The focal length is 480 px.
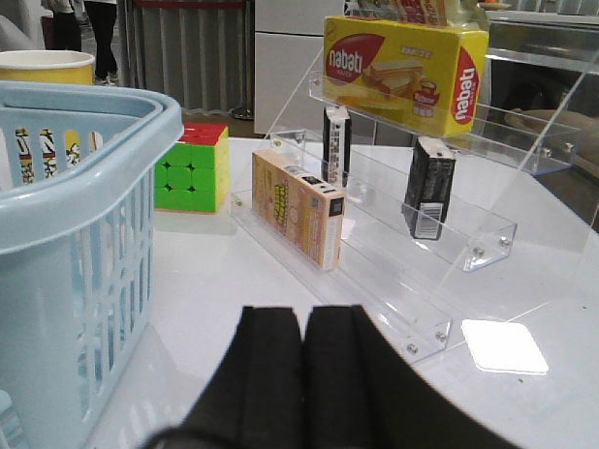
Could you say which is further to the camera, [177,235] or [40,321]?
[177,235]

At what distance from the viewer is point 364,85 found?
19.83 inches

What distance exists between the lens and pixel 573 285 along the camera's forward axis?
0.499 meters

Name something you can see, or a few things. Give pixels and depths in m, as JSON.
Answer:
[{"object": "basket", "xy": [75, 186], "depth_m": 0.196}, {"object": "Nabati box", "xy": [404, 60], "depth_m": 0.450}, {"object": "puzzle cube", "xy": [193, 166], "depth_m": 0.575}, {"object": "tissue", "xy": [428, 188], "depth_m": 0.385}, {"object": "similar dark packet", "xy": [336, 142], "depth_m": 0.488}, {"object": "pinkish carton", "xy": [298, 210], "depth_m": 0.498}]

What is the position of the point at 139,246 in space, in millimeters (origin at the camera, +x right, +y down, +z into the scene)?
(-113, 15, 337)

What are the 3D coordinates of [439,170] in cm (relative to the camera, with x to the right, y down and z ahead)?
(11.0, -4.2, 37.6)

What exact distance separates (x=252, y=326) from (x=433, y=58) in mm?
386

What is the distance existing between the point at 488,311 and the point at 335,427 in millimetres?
417

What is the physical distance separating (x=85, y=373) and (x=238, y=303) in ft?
0.576

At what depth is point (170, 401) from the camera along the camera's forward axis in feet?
1.103

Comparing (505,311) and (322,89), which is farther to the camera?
(322,89)

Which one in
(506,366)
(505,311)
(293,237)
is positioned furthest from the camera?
(293,237)

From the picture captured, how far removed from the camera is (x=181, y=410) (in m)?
0.329

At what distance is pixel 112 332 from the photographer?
317 mm

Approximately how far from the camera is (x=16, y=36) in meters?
1.593

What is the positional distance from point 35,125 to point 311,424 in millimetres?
364

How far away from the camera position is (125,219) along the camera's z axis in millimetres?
299

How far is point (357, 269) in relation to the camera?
504mm
